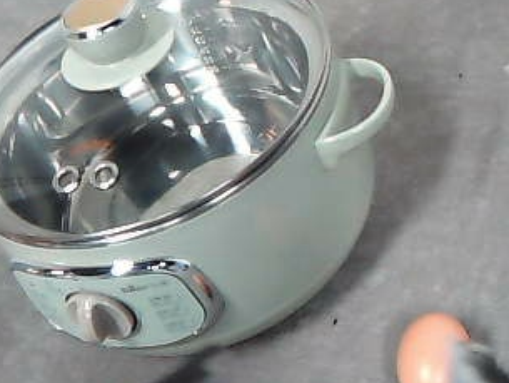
Would you mind estimating how wide the pot is? Tell me briefly.
=> I'd estimate 223mm.
Need depth of the pot from the camera. Tell me briefly.
=> It's about 412mm away.
How far from the camera would you say the egg is? Tell me briefly.
=> Its depth is about 409mm.
